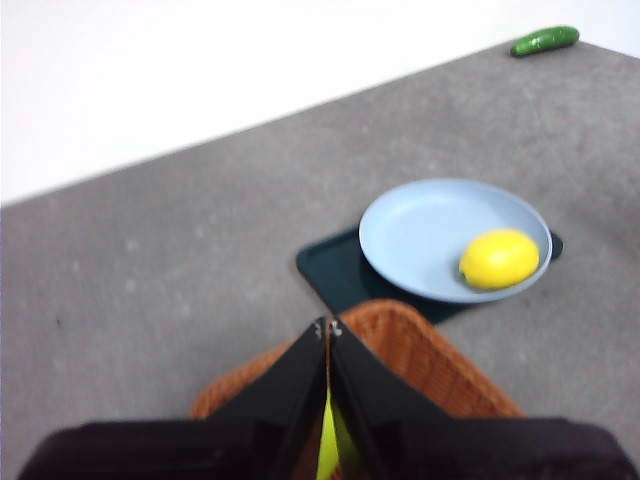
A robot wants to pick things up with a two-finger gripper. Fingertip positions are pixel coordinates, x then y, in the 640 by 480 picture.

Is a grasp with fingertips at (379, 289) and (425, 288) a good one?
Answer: No

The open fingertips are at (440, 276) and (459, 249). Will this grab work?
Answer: No

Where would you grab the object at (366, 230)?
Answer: [[461, 242], [496, 303]]

